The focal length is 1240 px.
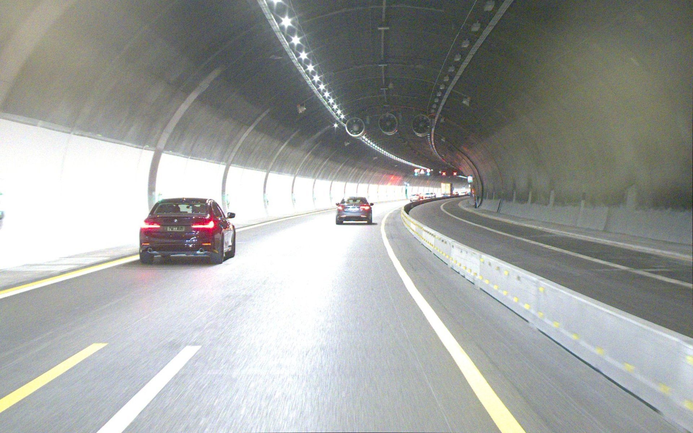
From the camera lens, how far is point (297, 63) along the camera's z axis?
173 feet

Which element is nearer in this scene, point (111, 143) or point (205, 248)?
point (205, 248)

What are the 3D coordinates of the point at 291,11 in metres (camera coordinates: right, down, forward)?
(-1.71, -6.46, 40.00)

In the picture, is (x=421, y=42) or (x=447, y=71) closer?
(x=421, y=42)

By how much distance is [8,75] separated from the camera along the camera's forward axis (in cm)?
2325

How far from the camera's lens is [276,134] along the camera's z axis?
70574 millimetres

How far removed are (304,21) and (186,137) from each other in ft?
20.9

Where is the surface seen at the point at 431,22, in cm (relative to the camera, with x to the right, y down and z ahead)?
(335, -728, 4776)

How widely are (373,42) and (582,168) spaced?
11250 mm

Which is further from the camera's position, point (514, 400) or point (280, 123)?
point (280, 123)

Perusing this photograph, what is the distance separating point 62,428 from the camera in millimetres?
8110

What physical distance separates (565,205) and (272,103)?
1533 centimetres

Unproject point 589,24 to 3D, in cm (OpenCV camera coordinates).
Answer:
(723, -550, 3648)

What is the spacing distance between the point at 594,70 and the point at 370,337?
3016 centimetres

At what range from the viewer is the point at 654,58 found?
34.3 metres

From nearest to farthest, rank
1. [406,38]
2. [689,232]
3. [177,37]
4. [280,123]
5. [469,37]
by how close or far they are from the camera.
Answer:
[177,37] → [689,232] → [469,37] → [406,38] → [280,123]

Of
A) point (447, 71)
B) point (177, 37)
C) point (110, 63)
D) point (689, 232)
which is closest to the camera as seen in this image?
point (110, 63)

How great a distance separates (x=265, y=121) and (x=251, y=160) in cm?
536

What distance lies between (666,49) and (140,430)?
2716cm

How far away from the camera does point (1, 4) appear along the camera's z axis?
20.5 metres

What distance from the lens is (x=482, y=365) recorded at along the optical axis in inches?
439

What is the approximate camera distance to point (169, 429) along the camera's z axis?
807cm

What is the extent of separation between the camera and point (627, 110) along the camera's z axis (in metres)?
41.9
